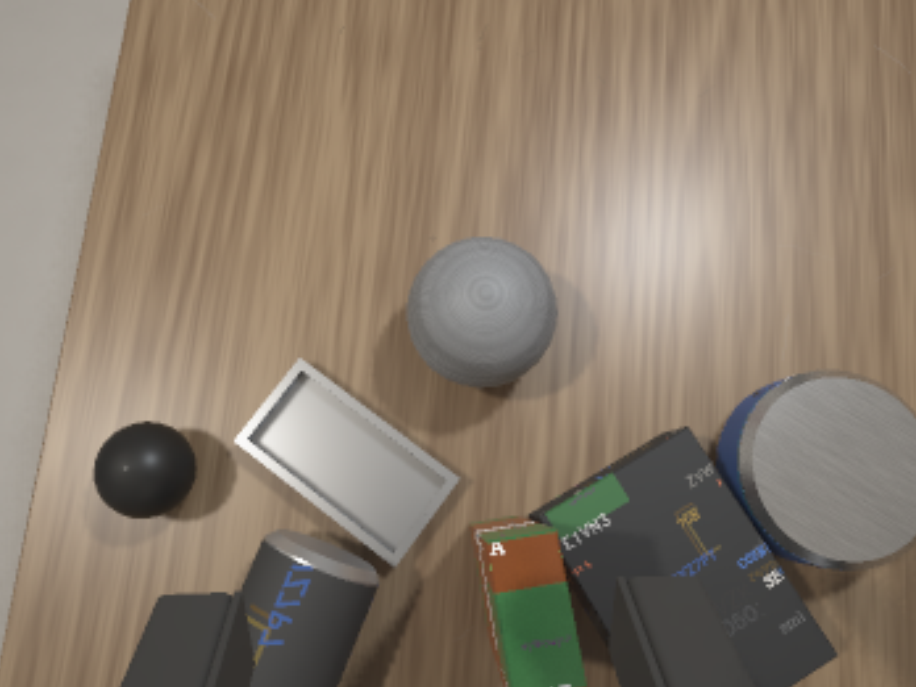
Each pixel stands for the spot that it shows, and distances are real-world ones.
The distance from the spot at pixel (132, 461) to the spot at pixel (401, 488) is 117 millimeters.
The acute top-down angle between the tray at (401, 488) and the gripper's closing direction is 39°.
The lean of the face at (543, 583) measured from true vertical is 90°.
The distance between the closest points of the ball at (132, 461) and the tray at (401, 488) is 18 millimeters.
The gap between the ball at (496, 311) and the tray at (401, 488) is 34 millimeters.
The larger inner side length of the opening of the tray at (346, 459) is 85 millimeters.
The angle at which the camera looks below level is 78°.
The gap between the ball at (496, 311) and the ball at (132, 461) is 110 millimeters.
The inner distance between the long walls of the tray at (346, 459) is 40 millimeters.
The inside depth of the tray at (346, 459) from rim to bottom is 8 millimeters.
